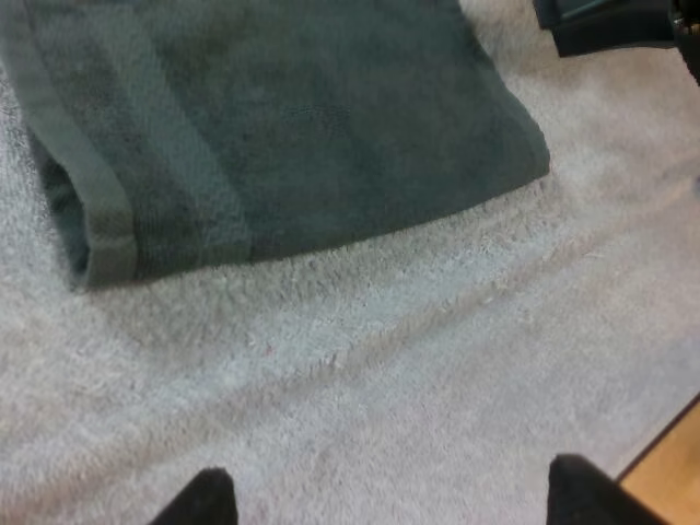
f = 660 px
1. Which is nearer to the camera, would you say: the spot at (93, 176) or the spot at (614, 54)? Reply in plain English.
The closer one is the spot at (93, 176).
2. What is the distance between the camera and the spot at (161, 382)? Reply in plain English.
Close to 27.5 centimetres.
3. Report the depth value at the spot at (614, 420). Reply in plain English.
That's 39.6 centimetres.
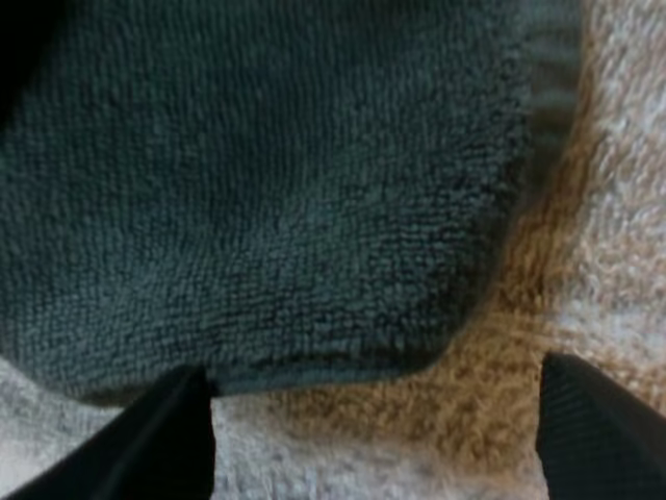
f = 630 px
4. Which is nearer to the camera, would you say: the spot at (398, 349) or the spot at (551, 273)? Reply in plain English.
The closer one is the spot at (398, 349).
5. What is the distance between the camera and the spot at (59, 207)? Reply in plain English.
Close to 15.2 centimetres.
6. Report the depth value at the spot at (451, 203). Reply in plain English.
That's 13.1 centimetres.
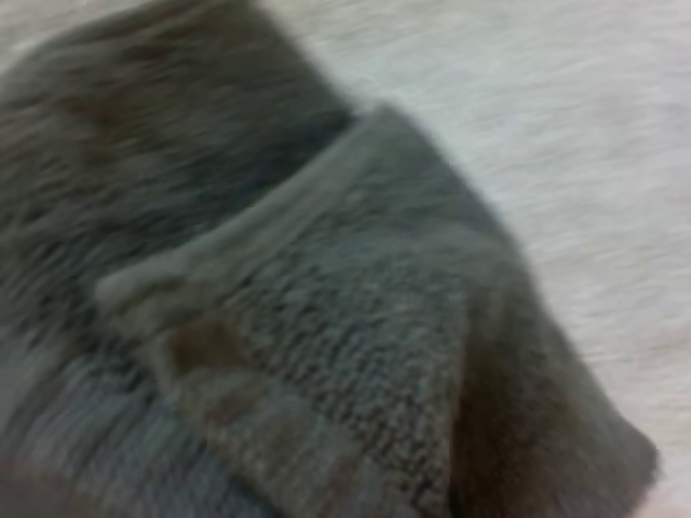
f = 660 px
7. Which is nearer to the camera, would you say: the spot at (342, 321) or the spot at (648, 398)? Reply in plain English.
The closer one is the spot at (342, 321).
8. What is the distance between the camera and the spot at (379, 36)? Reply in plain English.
Close to 18.1 centimetres.
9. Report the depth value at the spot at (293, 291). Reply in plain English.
That's 12.4 centimetres.
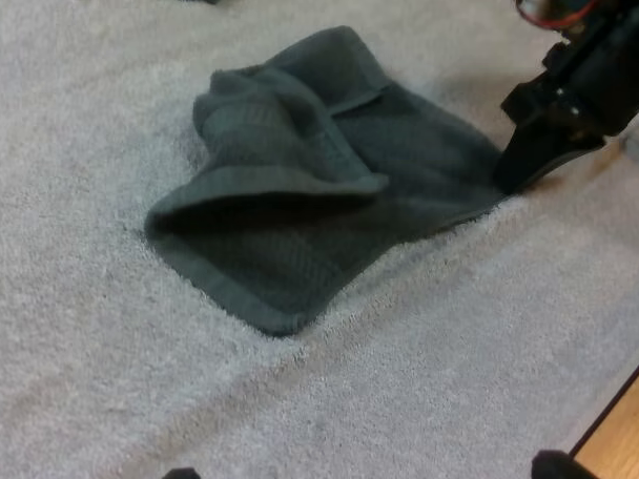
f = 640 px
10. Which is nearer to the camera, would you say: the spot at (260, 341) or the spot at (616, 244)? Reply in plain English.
The closer one is the spot at (260, 341).
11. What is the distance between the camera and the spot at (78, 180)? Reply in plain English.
Close to 39.4 centimetres.
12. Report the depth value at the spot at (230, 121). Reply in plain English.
That's 42.0 centimetres.
